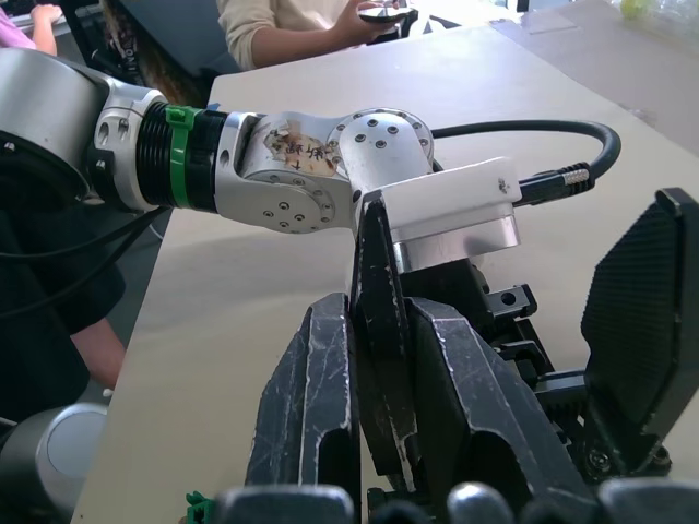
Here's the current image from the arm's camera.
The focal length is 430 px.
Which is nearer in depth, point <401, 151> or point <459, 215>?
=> point <459, 215>
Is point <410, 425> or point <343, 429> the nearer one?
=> point <343, 429>
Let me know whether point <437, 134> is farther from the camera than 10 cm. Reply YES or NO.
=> YES
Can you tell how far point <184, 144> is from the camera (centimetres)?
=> 22.8 cm
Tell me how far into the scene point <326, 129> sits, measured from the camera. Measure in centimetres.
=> 23.0 cm
